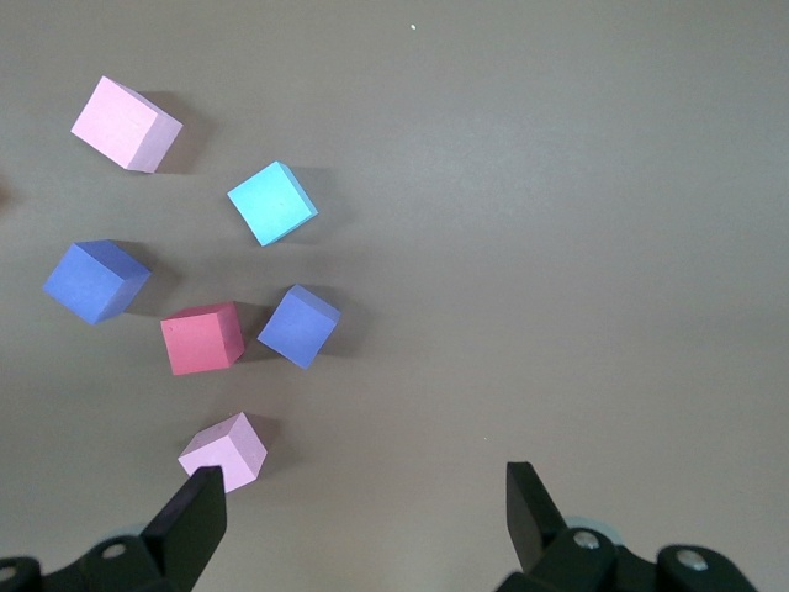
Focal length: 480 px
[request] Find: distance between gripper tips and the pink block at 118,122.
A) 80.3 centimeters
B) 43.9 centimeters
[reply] B)
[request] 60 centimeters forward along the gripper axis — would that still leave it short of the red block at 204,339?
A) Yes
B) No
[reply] B)
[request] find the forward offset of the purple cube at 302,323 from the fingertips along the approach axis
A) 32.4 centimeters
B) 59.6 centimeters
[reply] A)
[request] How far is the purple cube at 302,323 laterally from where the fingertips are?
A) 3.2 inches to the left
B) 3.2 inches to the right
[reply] A)
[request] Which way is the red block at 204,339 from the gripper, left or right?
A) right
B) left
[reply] B)
